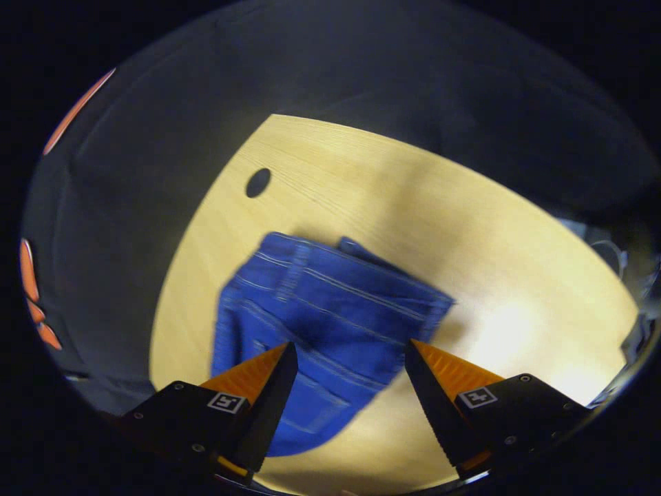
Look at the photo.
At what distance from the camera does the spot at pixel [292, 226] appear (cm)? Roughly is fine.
The camera is 27 cm from the spot at pixel [292, 226].
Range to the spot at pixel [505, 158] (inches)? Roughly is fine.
Close to 16 in.
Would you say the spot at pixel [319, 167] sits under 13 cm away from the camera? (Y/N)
N.
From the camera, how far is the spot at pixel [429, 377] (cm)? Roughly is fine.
Looks like 9 cm.
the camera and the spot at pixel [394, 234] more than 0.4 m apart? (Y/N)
N.
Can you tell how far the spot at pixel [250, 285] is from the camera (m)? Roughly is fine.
Estimated at 0.22 m.
